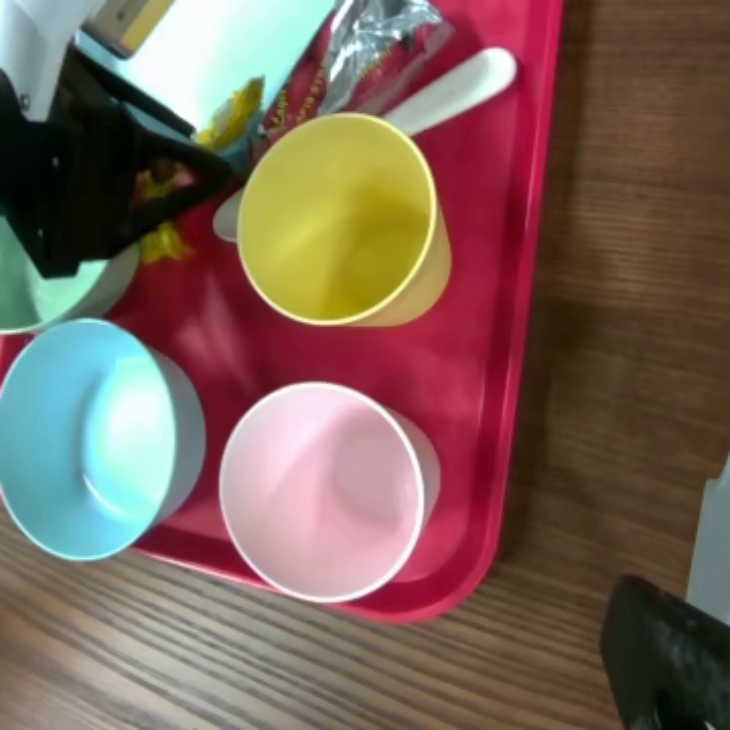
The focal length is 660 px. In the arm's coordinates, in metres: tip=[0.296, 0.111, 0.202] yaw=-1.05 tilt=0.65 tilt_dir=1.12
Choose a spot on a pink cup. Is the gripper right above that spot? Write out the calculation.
Pink cup: pixel (327, 487)
Going straight down, the gripper lands at: (476, 488)
Gap right in the picture ≈ -0.066 m
Gap up in the picture ≈ -0.002 m
Picture right, in the arm's axes = (cos(yaw), sin(yaw)) = (cos(-1.05), sin(-1.05)) = (0.498, -0.867)
Picture up, in the arm's axes = (-sin(yaw), cos(yaw)) = (0.867, 0.498)
Move = gap right × picture right + gap up × picture up = -0.066 × (0.498, -0.867) + (-0.002) × (0.867, 0.498) = (-0.035, 0.056) m
New position = tip + move = (0.296, 0.111) + (-0.035, 0.056) = (0.261, 0.167) m
Distance to move = √((-0.035)² + 0.056²) = 0.066 m
Lined up (within 0.02 m)? 0.066 ≥ 0.02, so no
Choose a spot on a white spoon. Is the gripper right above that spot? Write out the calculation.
White spoon: pixel (481, 78)
Going straight down, the gripper lands at: (476, 488)
Gap right in the picture ≈ 0.006 m
Gap up in the picture ≈ 0.180 m
Picture right, in the arm's axes = (cos(yaw), sin(yaw)) = (cos(-1.05), sin(-1.05)) = (0.498, -0.867)
Picture up, in the arm's axes = (-sin(yaw), cos(yaw)) = (0.867, 0.498)
Move = gap right × picture right + gap up × picture up = 0.006 × (0.498, -0.867) + 0.180 × (0.867, 0.498) = (0.159, 0.084) m
New position = tip + move = (0.296, 0.111) + (0.159, 0.084) = (0.455, 0.195) m
Distance to move = √(0.159² + 0.084²) = 0.180 m
Lined up (within 0.02 m)? 0.180 ≥ 0.02, so no
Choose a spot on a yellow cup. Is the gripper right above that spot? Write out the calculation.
Yellow cup: pixel (345, 252)
Going straight down, the gripper lands at: (476, 488)
Gap right in the picture ≈ -0.056 m
Gap up in the picture ≈ 0.106 m
Picture right, in the arm's axes = (cos(yaw), sin(yaw)) = (cos(-1.05), sin(-1.05)) = (0.498, -0.867)
Picture up, in the arm's axes = (-sin(yaw), cos(yaw)) = (0.867, 0.498)
Move = gap right × picture right + gap up × picture up = -0.056 × (0.498, -0.867) + 0.106 × (0.867, 0.498) = (0.064, 0.101) m
New position = tip + move = (0.296, 0.111) + (0.064, 0.101) = (0.360, 0.212) m
Distance to move = √(0.064² + 0.101²) = 0.120 m
Lined up (within 0.02 m)? 0.120 ≥ 0.02, so no
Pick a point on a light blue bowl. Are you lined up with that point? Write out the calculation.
Light blue bowl: pixel (98, 422)
Going straight down, the gripper lands at: (476, 488)
Gap right in the picture ≈ -0.212 m
Gap up in the picture ≈ 0.026 m
Picture right, in the arm's axes = (cos(yaw), sin(yaw)) = (cos(-1.05), sin(-1.05)) = (0.498, -0.867)
Picture up, in the arm's axes = (-sin(yaw), cos(yaw)) = (0.867, 0.498)
Move = gap right × picture right + gap up × picture up = -0.212 × (0.498, -0.867) + 0.026 × (0.867, 0.498) = (-0.083, 0.197) m
New position = tip + move = (0.296, 0.111) + (-0.083, 0.197) = (0.213, 0.308) m
Distance to move = √((-0.083)² + 0.197²) = 0.214 m
Lined up (within 0.02 m)? 0.214 ≥ 0.02, so no
